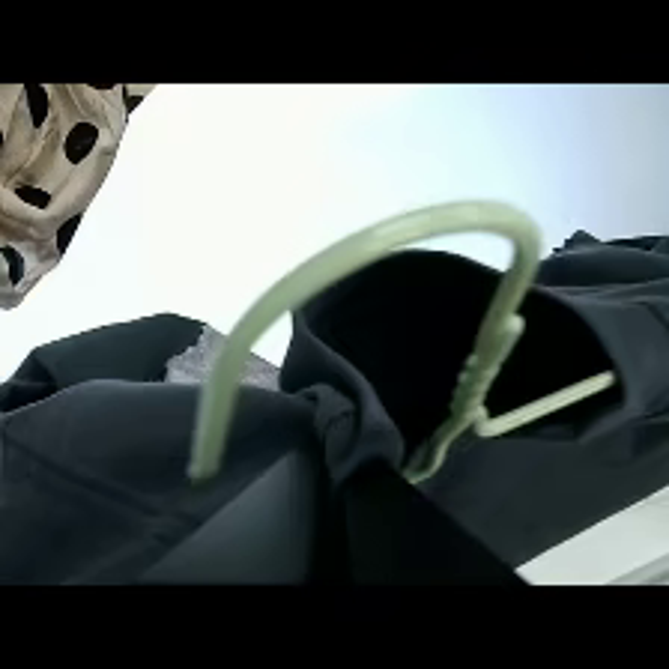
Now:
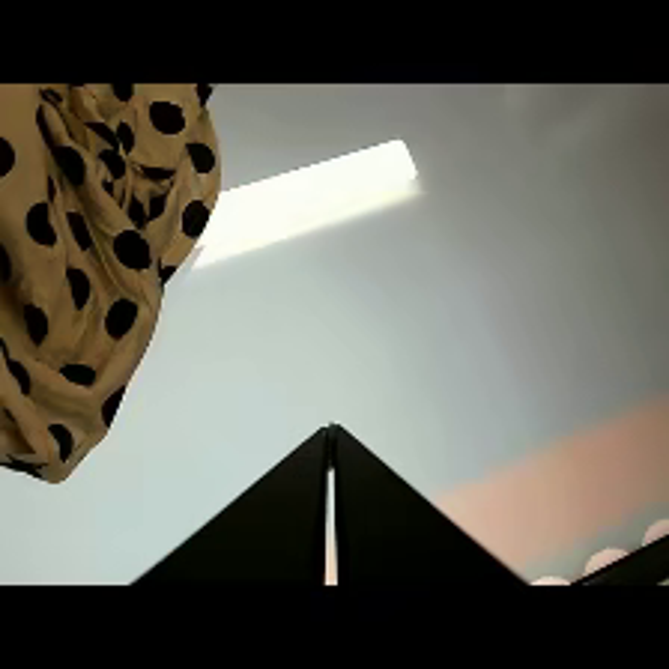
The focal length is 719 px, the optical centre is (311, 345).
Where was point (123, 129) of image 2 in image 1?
out of view
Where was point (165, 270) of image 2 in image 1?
[130, 98]
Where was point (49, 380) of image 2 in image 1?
[3, 199]
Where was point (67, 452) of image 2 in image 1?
[19, 277]
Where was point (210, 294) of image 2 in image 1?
[177, 128]
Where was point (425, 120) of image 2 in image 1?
out of view
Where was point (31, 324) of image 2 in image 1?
out of view
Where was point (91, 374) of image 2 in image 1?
[46, 197]
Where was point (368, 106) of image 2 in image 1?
out of view
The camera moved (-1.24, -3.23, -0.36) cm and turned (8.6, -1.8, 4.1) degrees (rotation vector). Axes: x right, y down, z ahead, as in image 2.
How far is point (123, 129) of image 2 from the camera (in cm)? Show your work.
Same point in image 1: out of view, so can't triangulate
Estimated depth ≈ 50.4 cm
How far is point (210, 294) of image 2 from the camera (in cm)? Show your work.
Same point in image 1: (177, 128)
Lens distortion: small
Without the rotation = (177, 128) rotated by (-8.6, 1.8, -4.1) degrees = (193, 251)
Disparity in y = 251 − 294 = -43 px
Pixels from centre = 251 − 345 = -94 px
Depth = (focal length × move down − pixels from centre × move ahead) / disparity = (719 × (-3.23) − (-94) × (-0.36)) / (-43) = (-2322.37 − 33.84) / (-43) = -2356.21 / (-43) = 54.8 cm
